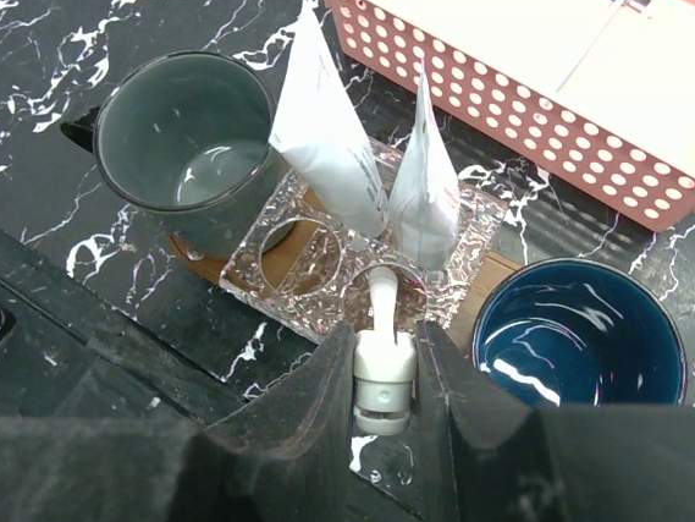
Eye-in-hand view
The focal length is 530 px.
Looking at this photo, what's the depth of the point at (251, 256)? 248 mm.
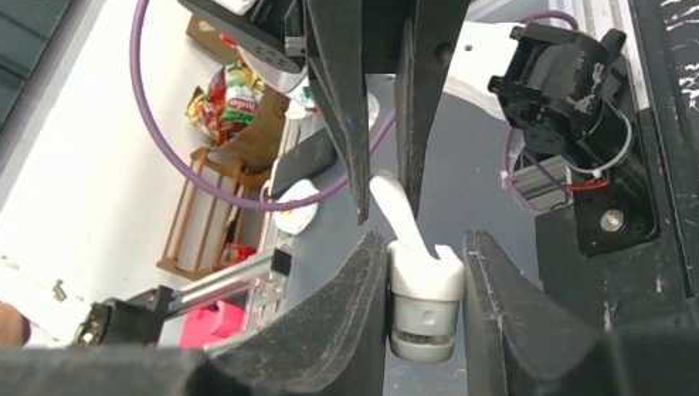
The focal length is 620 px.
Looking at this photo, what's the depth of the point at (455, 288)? 131 mm.
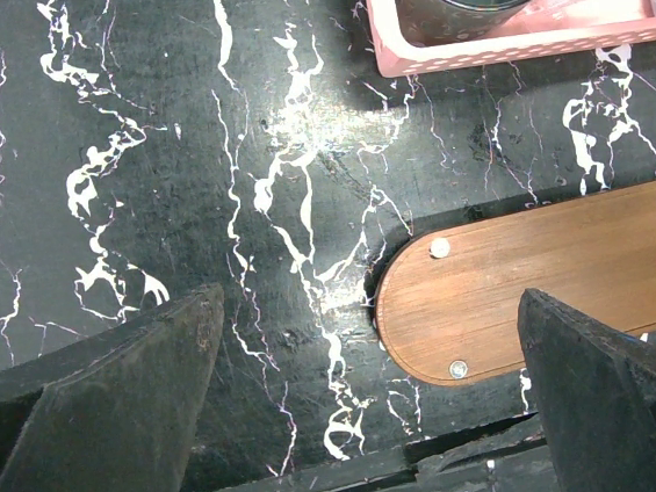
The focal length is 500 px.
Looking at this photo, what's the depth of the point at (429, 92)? 319 mm.
